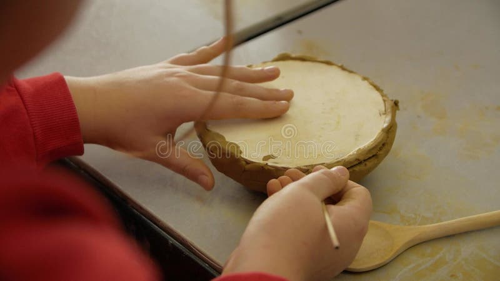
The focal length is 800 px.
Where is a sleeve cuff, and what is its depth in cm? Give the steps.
Pixel: (51, 117)
Endpoints: (38, 77), (64, 156)
Span in pixels = √((64 - 38)² + (156 - 77)²) = 83 px
Real span ≈ 6.5 cm
Depth = focal length × real span / span in pixels = 800 × 6.5 / 83 = 62.7 cm
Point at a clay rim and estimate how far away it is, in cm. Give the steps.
Pixel: (344, 160)
Endpoints: (198, 137), (395, 120)
Span in pixels = √((395 - 198)² + (137 - 120)²) = 198 px
Real span ≈ 14.6 cm
Depth = focal length × real span / span in pixels = 800 × 14.6 / 198 = 59.0 cm
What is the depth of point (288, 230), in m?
0.504
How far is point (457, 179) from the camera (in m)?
0.620
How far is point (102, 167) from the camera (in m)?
0.653
